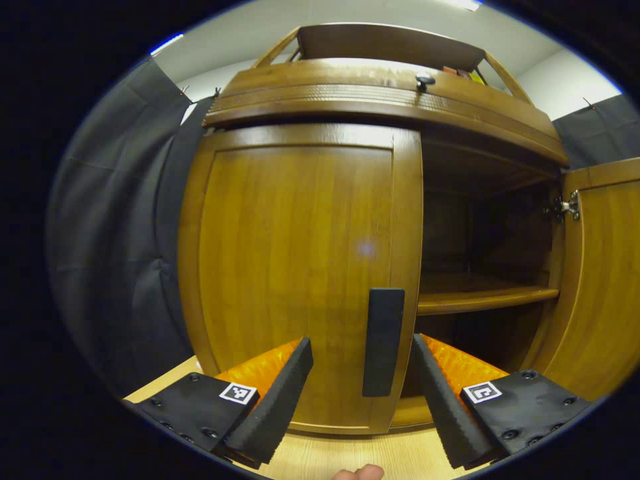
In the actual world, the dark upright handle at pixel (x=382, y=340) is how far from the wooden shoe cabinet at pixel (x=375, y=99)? 297 mm
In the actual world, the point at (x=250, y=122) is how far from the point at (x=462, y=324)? 732 mm
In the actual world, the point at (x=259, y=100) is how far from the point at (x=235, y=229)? 186 mm
